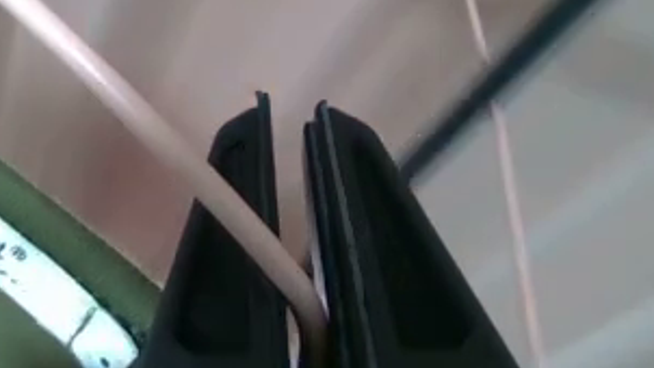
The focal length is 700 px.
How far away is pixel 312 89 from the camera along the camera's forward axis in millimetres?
761

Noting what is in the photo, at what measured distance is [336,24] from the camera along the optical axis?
2.265 feet

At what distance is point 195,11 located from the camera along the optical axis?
0.701 meters

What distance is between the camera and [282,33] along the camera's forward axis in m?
0.707

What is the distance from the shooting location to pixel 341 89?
75.7 cm
